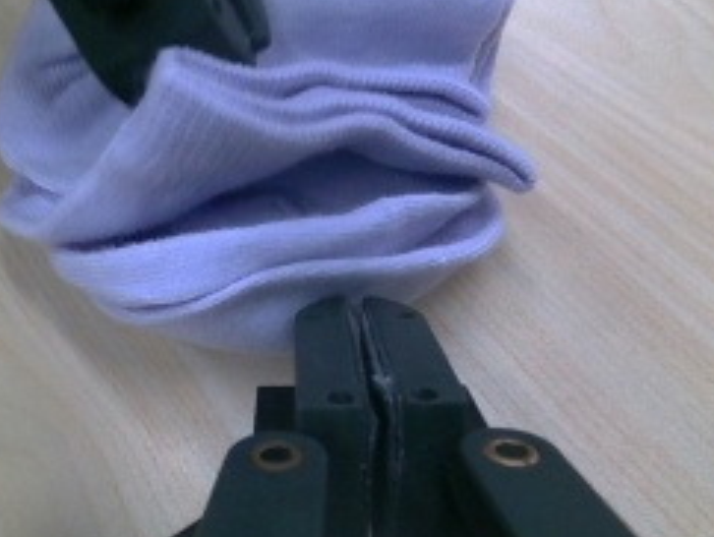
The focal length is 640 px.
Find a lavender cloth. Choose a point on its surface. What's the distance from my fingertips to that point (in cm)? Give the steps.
Where the fingertips would meet: pixel (347, 352), depth ~ 11.2 cm
Lavender cloth: pixel (278, 190), depth ~ 9.8 cm
Forward = object depth - fingertip depth = 9.8 - 11.2 = -1.4 cm
Right of the fingertips ~ -1.2 cm
Down from the fingertips ~ -2.6 cm
Total distance = sqrt(forward**2 + right**2 + down**2) = sqrt((-1.4)**2 + (-1.2)**2 + (-2.6)**2) = 3.2 cm
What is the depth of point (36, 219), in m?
0.102
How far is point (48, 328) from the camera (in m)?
0.121
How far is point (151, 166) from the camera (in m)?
0.085
